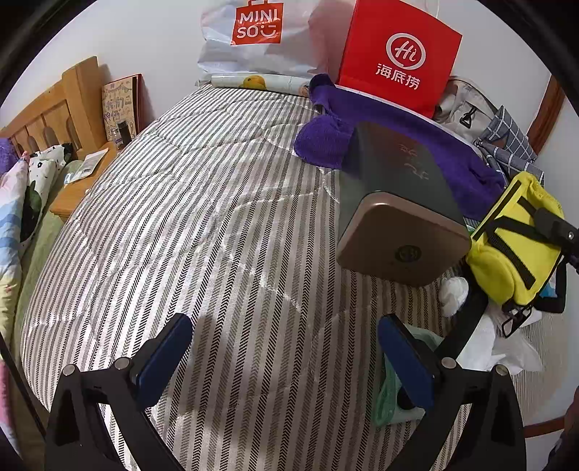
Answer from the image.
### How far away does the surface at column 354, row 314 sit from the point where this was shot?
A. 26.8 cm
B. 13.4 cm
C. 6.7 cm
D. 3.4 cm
B

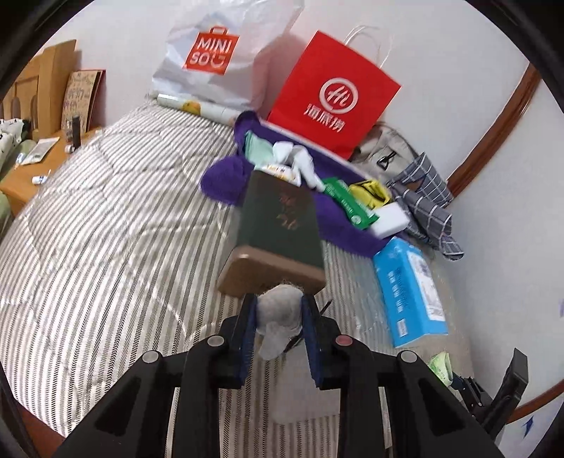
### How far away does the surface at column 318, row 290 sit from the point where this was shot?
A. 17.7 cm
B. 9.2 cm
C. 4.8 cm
A

